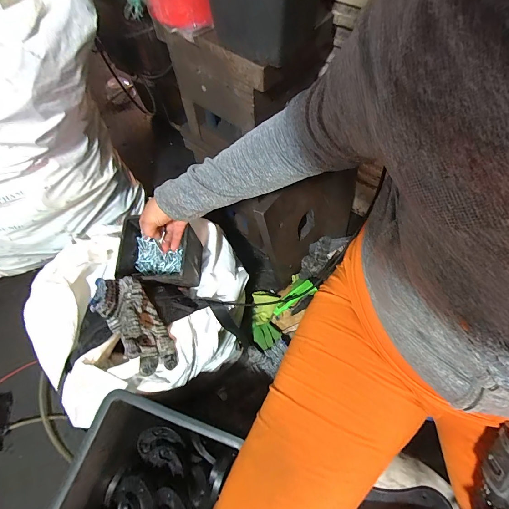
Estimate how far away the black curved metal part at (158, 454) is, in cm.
58.9
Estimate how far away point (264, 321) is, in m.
0.747
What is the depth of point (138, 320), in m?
0.468
